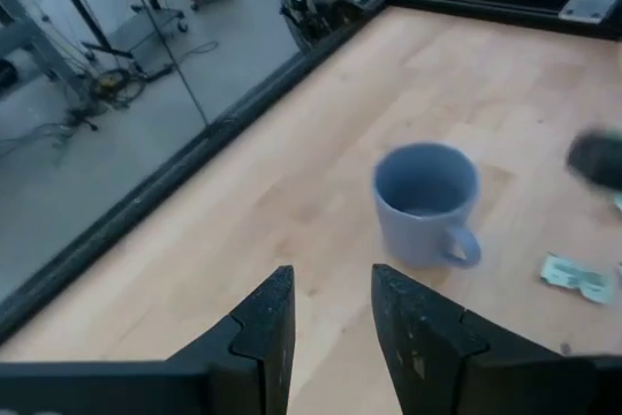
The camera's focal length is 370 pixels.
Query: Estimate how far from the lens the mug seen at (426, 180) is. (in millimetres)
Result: ~361 mm
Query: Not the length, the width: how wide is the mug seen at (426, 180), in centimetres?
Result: ~7.6 cm
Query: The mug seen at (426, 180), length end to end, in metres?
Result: ~0.117 m
